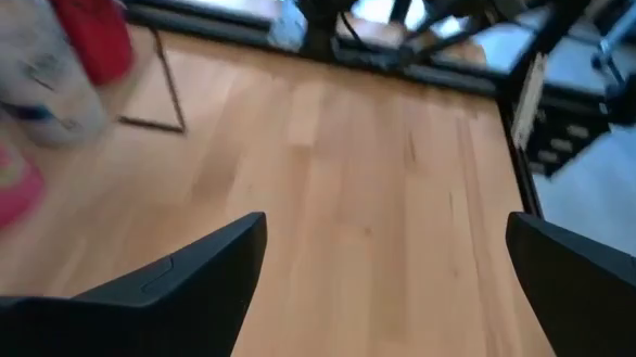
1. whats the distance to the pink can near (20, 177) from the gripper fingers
~26.0 cm.
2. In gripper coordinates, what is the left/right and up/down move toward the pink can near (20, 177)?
Left 23.0 cm / down 3.1 cm.
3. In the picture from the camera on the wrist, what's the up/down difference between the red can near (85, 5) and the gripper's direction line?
Up 7.9 cm.
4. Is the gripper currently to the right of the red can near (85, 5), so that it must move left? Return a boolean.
True
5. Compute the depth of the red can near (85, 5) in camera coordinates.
~26.5 cm.
